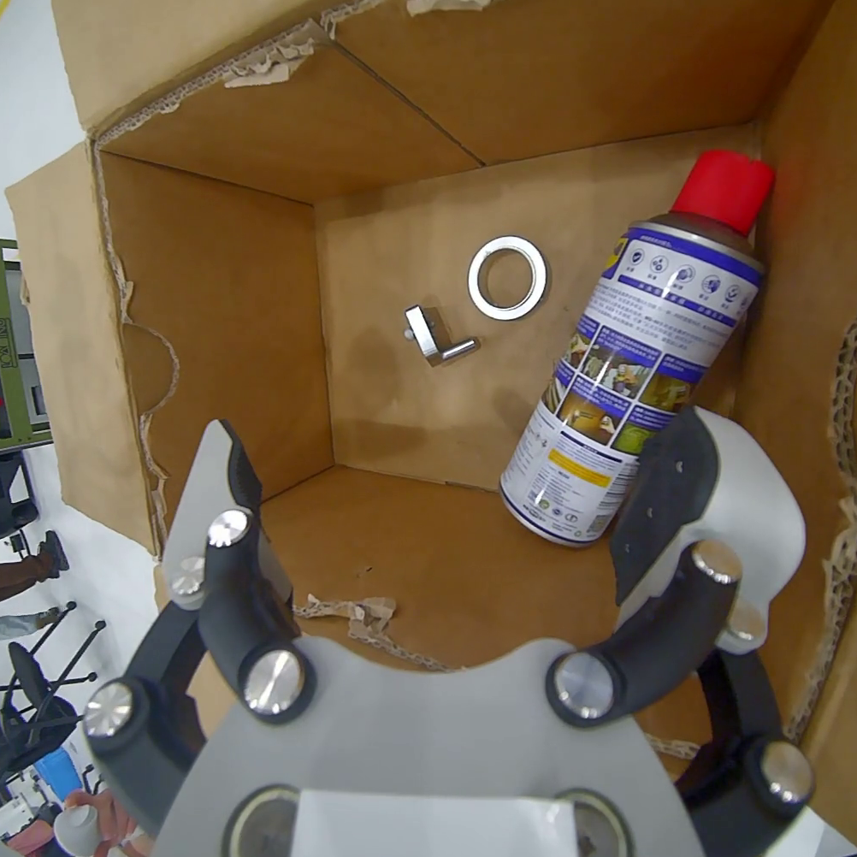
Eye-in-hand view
**For my lab report, what is the width of the red cap? Give it in centimetres.**
3.3

**Which object, the red cap or the small metal bracket, has more distance to the camera?**
small metal bracket

